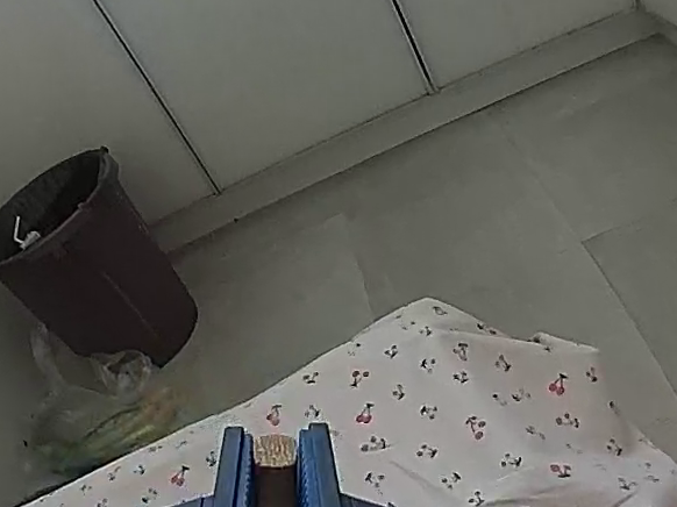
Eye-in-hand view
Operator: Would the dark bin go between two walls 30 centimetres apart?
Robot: Yep.
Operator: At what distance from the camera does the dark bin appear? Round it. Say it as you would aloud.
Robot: One hundred centimetres.
